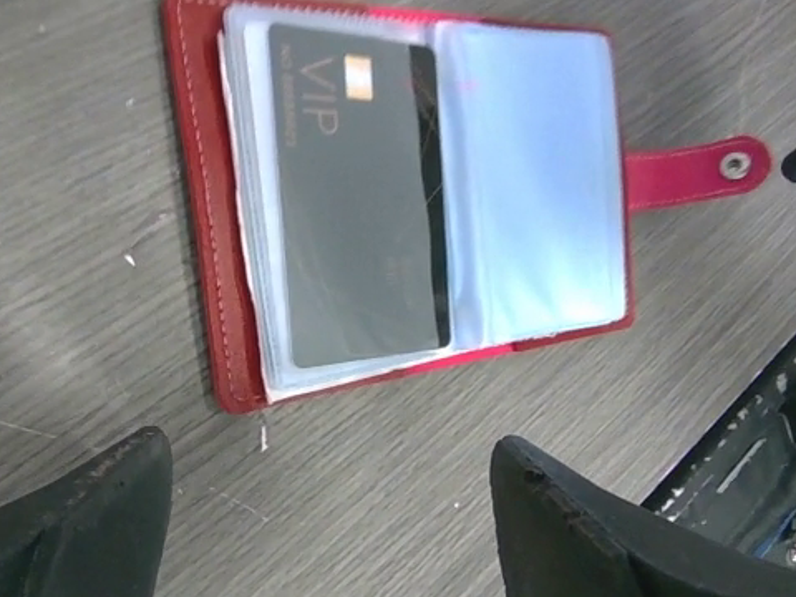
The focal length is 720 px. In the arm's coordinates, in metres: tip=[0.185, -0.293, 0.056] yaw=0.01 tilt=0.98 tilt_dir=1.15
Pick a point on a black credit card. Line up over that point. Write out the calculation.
Black credit card: pixel (352, 82)
Where the gripper would land: (239, 425)
Gap right in the image ≈ 0.026 m
Gap up in the image ≈ 0.090 m
Image right, in the arm's axes = (cos(yaw), sin(yaw)) = (cos(0.01), sin(0.01)) = (1.000, 0.010)
Image up, in the arm's axes = (-sin(yaw), cos(yaw)) = (-0.010, 1.000)
Move = gap right × image right + gap up × image up = 0.026 × (1.000, 0.010) + 0.090 × (-0.010, 1.000) = (0.025, 0.090) m
Goal = tip + move = (0.185, -0.293) + (0.025, 0.090) = (0.210, -0.203) m
Length of the move = √(0.025² + 0.090²) = 0.093 m
Already lined up (within 0.02 m)? 0.093 ≥ 0.02, so no
